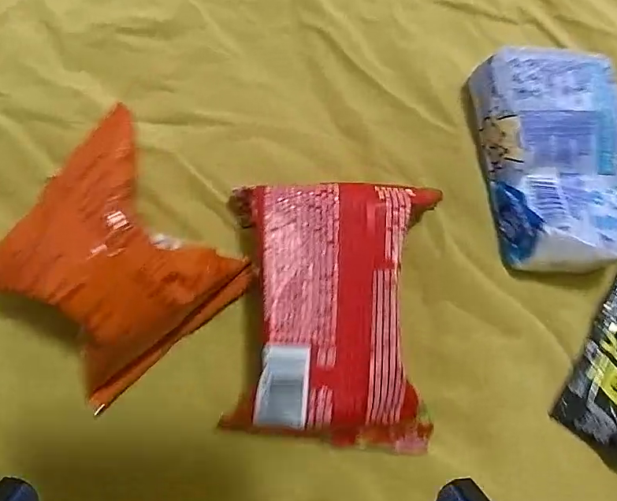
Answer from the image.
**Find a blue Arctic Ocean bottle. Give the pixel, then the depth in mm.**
not visible

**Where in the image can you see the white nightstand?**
can't see any white nightstand

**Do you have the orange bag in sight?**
yes

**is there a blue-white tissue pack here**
yes

